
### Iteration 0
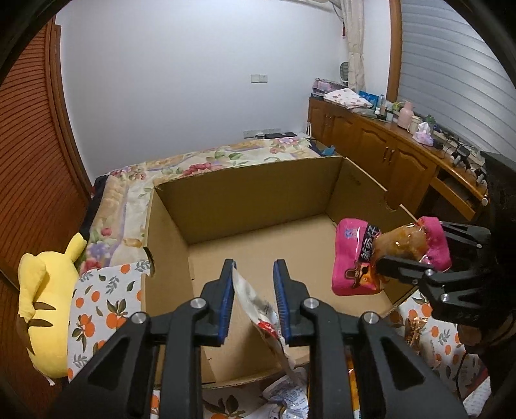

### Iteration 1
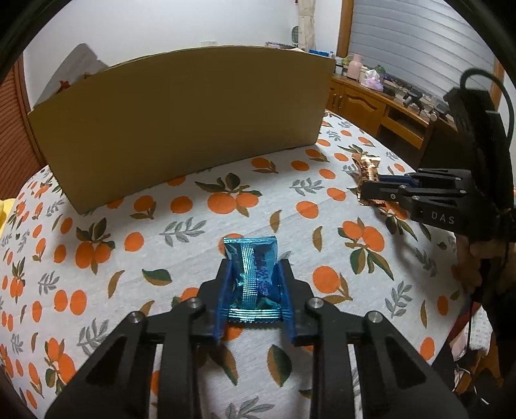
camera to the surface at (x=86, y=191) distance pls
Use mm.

135 millimetres.

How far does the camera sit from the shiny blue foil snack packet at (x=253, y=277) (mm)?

119 millimetres.

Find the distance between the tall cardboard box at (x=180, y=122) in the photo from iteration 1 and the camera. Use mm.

145 millimetres.

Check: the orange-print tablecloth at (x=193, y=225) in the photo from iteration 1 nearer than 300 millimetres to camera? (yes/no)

Yes.

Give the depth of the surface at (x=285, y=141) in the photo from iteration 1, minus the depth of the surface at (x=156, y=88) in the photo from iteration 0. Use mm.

-1126 millimetres.

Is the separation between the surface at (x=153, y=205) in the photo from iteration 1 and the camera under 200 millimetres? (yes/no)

Yes.

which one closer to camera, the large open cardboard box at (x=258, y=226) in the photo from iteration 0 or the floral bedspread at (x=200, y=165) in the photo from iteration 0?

The large open cardboard box.

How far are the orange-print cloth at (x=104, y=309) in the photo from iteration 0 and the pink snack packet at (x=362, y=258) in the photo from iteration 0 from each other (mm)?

354 millimetres.

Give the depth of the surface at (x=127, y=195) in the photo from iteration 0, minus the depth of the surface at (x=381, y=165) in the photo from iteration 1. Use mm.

602 millimetres.

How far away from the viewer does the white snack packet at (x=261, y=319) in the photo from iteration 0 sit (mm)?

100 millimetres.

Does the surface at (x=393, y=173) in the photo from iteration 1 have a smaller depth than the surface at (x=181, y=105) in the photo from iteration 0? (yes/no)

Yes.

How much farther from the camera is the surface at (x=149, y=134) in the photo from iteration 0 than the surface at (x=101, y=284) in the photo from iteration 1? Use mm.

1501 millimetres.

